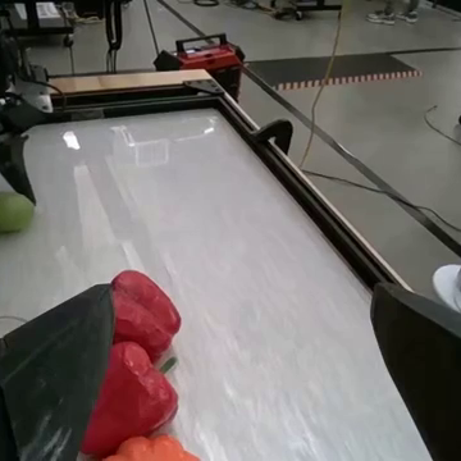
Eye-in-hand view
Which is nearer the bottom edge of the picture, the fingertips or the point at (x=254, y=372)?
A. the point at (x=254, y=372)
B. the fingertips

A

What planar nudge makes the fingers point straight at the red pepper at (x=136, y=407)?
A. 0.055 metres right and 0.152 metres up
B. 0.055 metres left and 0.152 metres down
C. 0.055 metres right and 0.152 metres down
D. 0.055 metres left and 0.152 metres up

B

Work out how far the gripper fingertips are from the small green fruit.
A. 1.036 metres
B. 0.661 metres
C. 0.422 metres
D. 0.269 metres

C

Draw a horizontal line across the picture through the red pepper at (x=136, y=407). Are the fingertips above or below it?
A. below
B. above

B

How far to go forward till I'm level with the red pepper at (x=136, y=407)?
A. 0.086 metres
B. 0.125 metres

B

